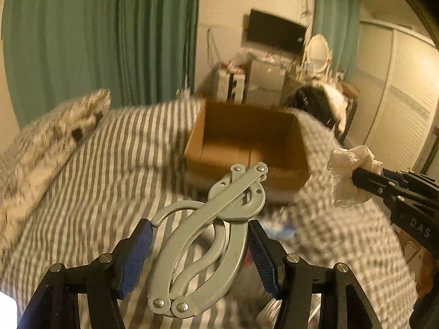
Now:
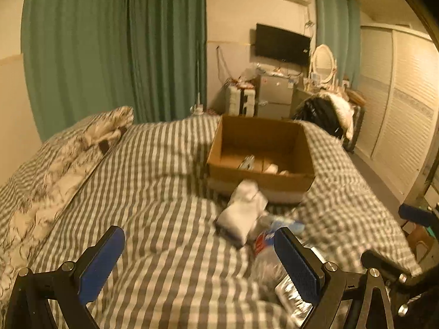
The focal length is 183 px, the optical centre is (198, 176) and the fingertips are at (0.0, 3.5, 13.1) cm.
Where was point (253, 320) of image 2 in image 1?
out of view
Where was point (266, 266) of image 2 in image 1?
[248, 284]
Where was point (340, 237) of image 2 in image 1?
[334, 247]
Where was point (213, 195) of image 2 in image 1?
[192, 192]
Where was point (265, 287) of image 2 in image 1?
[246, 308]
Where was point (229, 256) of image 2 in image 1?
[205, 269]
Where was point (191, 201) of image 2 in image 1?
[165, 198]
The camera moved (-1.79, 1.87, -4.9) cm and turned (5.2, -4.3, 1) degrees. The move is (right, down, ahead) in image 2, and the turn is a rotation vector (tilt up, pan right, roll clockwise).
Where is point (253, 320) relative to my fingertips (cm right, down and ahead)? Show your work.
Match in image 1: out of view, so can't triangulate
Depth ≈ 13.9 cm
Right of the camera ≈ 5.6 cm
Down from the camera ≈ 15.1 cm
From the fingertips = (right, down, depth) − fingertips = (5.6, 15.1, 13.9) − (0.0, 3.5, 13.1) = (5.6, 11.6, 0.8) cm
Would the fingertips close on that exact spot? no
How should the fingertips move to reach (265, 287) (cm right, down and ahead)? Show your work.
Match in image 1: (246, 308)
Lens distortion: too large to triangulate
Depth ≈ 19.8 cm
Right of the camera ≈ 8.9 cm
Down from the camera ≈ 14.8 cm
From the fingertips = (right, down, depth) − fingertips = (8.9, 14.8, 19.8) − (0.0, 3.5, 13.1) = (8.9, 11.3, 6.7) cm
Would the fingertips close on that exact spot? no
